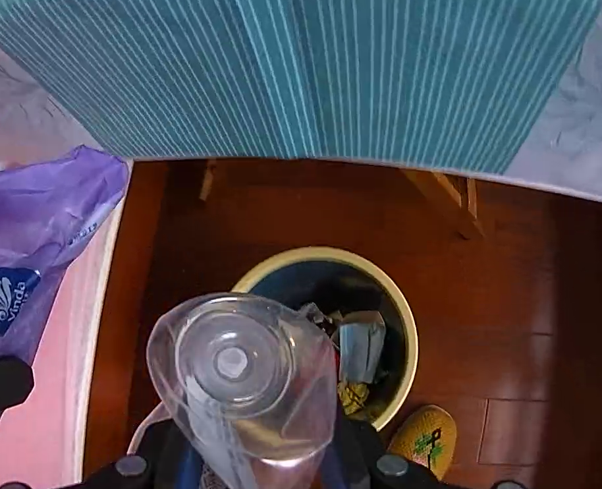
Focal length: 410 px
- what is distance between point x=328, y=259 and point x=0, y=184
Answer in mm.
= 408
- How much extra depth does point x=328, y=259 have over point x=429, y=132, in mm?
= 312
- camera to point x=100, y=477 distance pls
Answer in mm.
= 64
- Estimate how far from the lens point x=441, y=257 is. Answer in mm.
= 690
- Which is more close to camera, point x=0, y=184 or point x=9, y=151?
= point x=0, y=184
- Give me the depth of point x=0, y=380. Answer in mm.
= 100
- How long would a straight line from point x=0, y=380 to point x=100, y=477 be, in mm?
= 69
